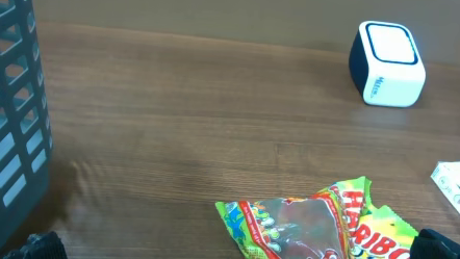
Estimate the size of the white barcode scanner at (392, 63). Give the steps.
True size ≈ 11.1 cm
Edges: (349, 61), (422, 66)
Size in the image = √((422 - 349)² + (66 - 61)²) = 73 px
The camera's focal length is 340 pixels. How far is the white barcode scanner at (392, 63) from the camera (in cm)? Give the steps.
Distance from the camera = focal length · true size / size in the image = 340 · 11.1 / 73 = 51.7 cm
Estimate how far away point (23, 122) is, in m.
0.270
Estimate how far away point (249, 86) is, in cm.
51.3
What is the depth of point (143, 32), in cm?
61.0
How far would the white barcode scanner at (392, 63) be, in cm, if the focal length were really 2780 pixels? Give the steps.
Distance from the camera = focal length · true size / size in the image = 2780 · 11.1 / 73 = 422.7 cm
